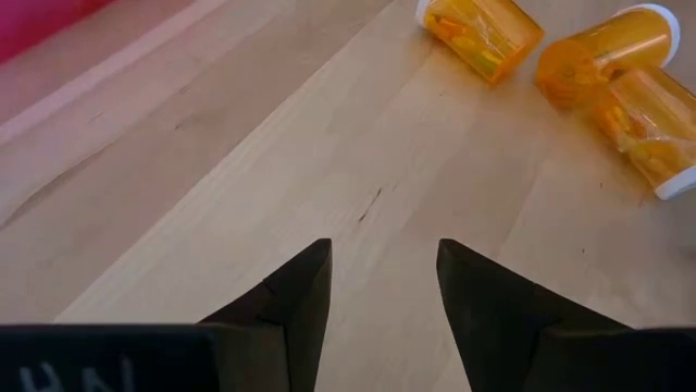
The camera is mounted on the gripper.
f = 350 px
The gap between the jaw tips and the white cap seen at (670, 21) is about 24.1 cm.
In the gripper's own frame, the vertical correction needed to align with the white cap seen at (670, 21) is 8.5 cm up.
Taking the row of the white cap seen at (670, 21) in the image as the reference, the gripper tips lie below it.
